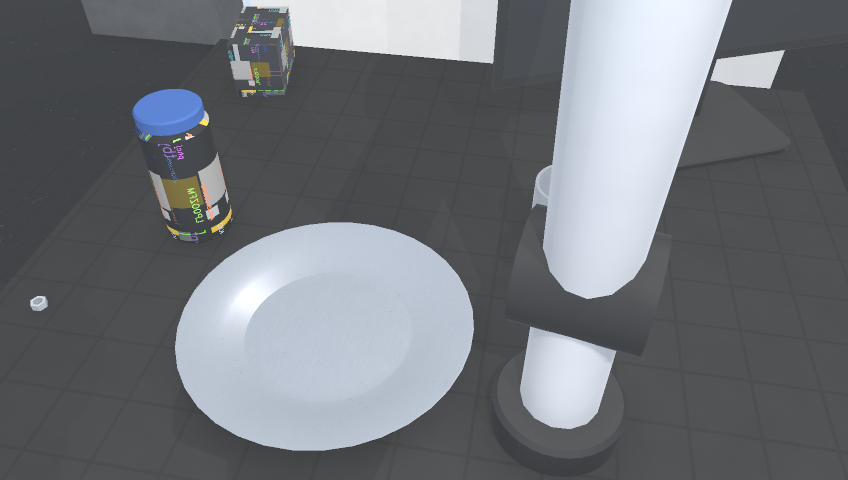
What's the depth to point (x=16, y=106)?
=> roughly 204.4cm
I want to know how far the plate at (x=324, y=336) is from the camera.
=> roughly 62.3cm
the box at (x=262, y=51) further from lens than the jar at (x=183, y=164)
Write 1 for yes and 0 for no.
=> 1
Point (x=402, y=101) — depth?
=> roughly 92.8cm
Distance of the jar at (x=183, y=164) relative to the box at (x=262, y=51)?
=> roughly 29.8cm
